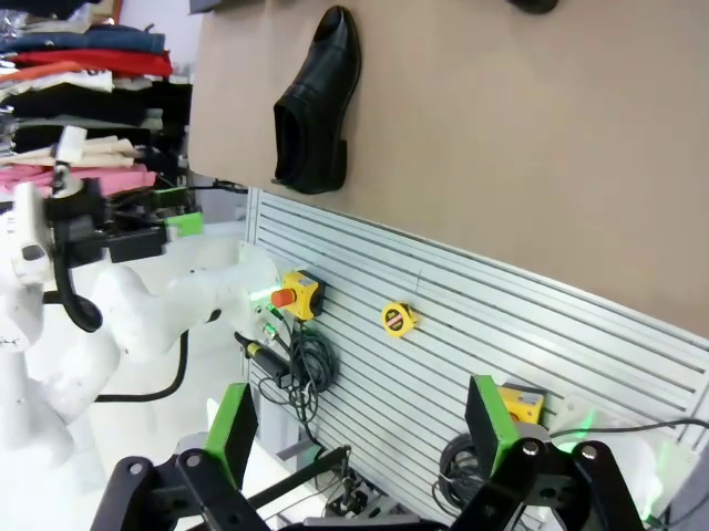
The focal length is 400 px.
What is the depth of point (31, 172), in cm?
126.3
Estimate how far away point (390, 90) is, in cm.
47.9
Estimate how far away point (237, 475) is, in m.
0.11
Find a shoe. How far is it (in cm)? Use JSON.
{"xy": [311, 166], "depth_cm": 49.7}
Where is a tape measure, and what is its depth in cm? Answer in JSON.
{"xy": [397, 315], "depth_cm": 70.0}
